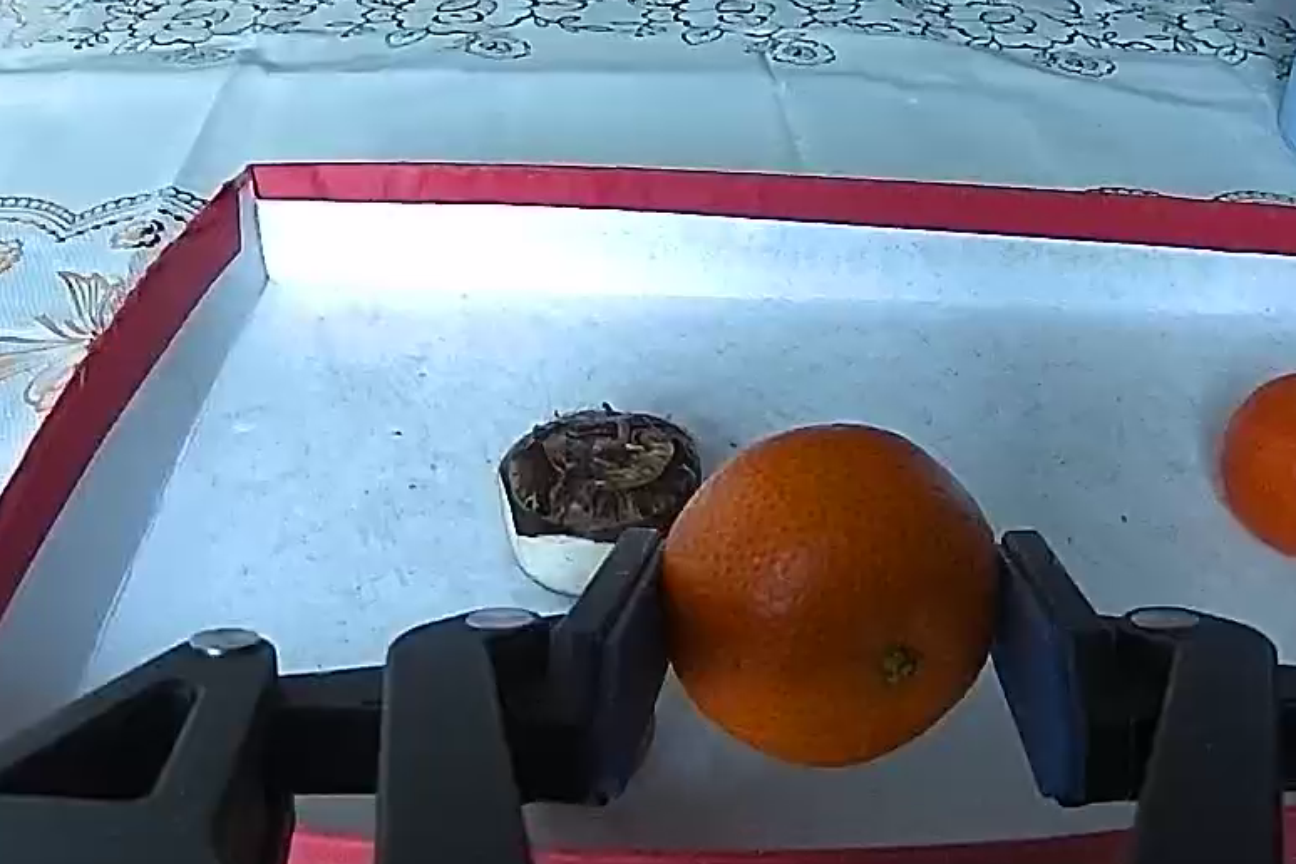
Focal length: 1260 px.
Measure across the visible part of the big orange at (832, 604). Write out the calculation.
Physical size: about 3.9 cm
Opposite edges: (820, 426), (843, 767)
Size in the image = sqrt((843 - 820)^2 + (767 - 426)^2) = 342 px
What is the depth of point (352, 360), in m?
0.29
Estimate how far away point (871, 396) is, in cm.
30.2
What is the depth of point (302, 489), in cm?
25.2
